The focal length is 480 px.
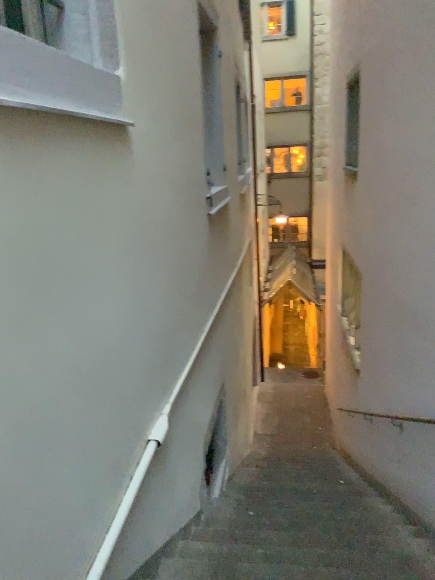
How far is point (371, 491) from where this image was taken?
437 centimetres

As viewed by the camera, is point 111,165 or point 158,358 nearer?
point 111,165

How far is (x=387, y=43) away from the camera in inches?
158

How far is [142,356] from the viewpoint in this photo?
95.0 inches

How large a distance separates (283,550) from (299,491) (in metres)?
1.44

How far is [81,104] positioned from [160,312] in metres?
1.34

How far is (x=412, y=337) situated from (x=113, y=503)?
2636 millimetres

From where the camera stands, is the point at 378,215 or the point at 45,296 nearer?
the point at 45,296

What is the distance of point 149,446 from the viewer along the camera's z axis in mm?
2471

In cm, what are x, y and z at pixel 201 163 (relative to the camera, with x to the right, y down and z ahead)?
(-13, -105, 421)

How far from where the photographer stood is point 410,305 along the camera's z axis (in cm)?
372

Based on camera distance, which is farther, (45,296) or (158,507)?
(158,507)

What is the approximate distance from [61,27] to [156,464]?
2153mm

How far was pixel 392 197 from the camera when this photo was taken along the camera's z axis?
401cm

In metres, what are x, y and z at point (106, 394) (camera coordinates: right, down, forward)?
(-0.44, 0.44, 1.92)

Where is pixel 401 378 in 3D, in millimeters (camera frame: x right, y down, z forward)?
(1514, 777, 3945)

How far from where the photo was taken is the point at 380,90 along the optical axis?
4.23 meters

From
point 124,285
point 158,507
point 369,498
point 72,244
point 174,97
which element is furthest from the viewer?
point 369,498

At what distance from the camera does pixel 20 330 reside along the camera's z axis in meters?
1.29

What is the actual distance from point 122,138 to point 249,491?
3391 millimetres

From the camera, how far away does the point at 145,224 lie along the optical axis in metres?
2.43

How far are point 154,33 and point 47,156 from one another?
5.35 feet

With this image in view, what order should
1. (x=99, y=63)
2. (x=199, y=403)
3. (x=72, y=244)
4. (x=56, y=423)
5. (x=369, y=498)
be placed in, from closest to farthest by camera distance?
(x=56, y=423) < (x=72, y=244) < (x=99, y=63) < (x=199, y=403) < (x=369, y=498)
